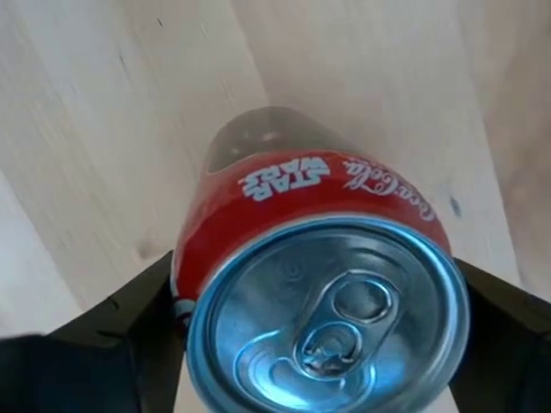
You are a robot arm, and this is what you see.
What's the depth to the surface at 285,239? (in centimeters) Somewhere near 7 cm.
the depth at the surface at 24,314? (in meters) 0.21 m.
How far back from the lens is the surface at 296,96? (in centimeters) The surface at 296,96 sits about 17 cm away.
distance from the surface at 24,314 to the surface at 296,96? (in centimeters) It's about 19 cm.
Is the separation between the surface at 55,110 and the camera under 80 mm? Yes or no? No
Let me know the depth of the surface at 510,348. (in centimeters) Roughly 7 cm.
